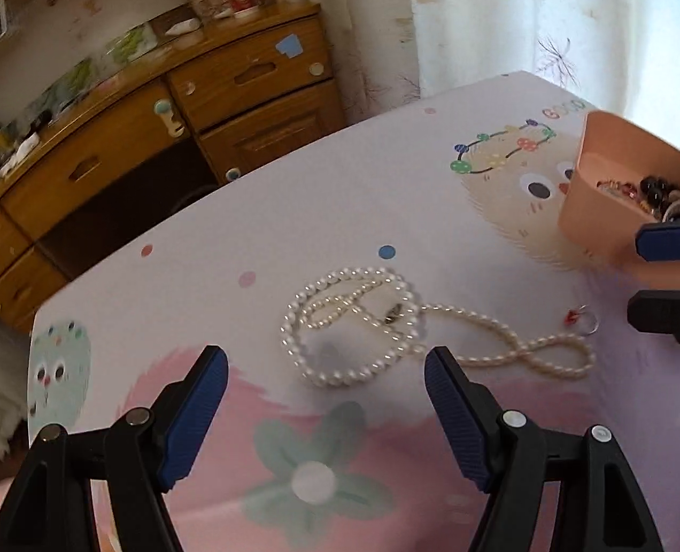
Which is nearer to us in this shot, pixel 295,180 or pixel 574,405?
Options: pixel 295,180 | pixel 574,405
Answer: pixel 574,405
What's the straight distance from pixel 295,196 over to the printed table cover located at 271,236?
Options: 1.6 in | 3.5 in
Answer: 1.6 in
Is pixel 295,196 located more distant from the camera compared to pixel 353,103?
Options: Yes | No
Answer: No
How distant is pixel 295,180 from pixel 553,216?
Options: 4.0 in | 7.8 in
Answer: 7.8 in
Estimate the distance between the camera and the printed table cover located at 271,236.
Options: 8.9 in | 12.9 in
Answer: 8.9 in
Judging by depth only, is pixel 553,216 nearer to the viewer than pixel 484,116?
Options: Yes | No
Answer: Yes
